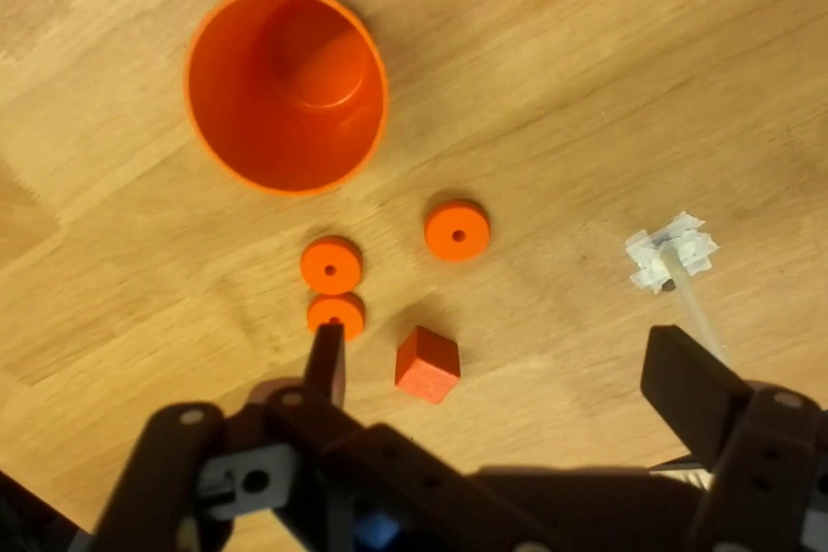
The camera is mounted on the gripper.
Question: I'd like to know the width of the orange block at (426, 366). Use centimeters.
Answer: 4.3 cm

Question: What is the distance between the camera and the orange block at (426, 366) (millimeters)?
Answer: 337 mm

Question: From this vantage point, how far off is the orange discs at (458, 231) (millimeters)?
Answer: 323 mm

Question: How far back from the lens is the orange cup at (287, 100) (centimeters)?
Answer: 28.6 cm

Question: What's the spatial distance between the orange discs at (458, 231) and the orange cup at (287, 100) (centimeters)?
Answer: 11.7 cm

